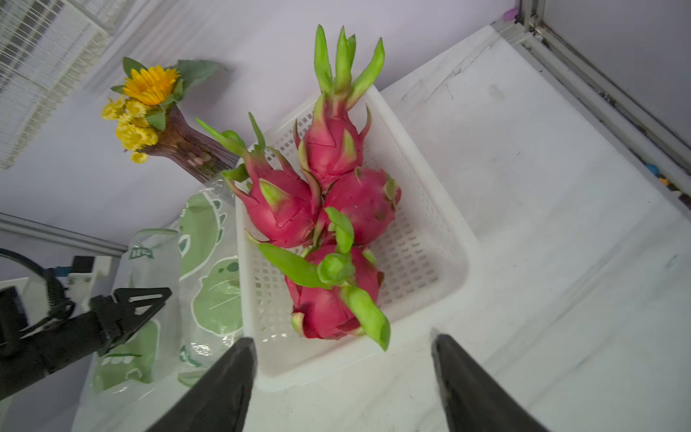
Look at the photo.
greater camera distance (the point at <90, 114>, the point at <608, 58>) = the point at <90, 114>
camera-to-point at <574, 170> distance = 28.0 cm
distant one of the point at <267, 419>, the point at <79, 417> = the point at <79, 417>
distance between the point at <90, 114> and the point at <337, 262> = 56.6 cm
